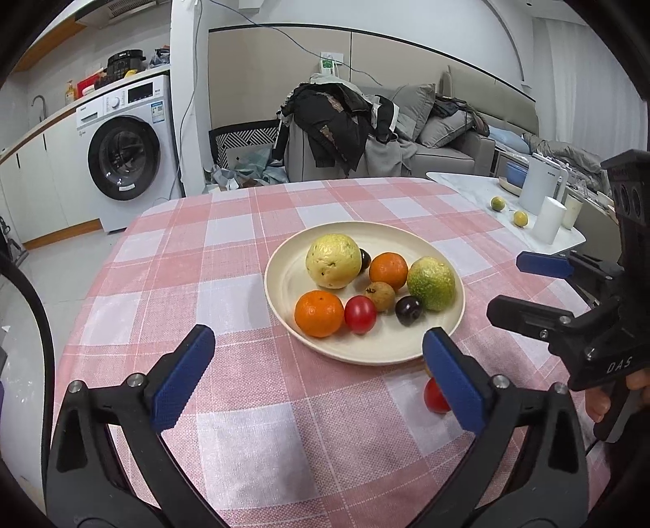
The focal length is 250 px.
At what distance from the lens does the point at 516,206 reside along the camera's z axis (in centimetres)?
73.4

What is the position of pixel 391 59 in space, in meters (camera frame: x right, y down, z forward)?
(0.601, -1.604, 1.531)

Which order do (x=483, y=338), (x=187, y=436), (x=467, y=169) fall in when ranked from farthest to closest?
(x=467, y=169), (x=483, y=338), (x=187, y=436)

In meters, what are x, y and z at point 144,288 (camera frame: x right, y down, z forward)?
(-0.205, 0.040, 0.240)

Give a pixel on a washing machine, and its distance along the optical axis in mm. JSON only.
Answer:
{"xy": [125, 156], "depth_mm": 1084}

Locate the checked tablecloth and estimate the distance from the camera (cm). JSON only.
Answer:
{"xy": [252, 260], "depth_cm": 29.2}

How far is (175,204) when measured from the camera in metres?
0.422

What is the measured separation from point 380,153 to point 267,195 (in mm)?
930

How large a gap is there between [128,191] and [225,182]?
1.896ft

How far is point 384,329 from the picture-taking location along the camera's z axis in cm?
21.0

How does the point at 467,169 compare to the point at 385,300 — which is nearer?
the point at 385,300

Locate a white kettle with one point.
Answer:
(542, 188)

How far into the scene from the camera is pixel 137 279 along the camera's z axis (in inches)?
9.87

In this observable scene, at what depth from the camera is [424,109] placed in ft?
4.378

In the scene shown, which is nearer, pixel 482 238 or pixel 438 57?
pixel 482 238

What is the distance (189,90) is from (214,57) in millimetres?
643

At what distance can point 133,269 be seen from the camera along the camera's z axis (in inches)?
10.38

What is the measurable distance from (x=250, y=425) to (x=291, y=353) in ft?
0.231

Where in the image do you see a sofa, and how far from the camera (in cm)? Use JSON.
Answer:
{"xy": [454, 134], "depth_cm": 140.0}

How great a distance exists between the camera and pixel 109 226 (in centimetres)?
112.8

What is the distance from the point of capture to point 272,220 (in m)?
0.370
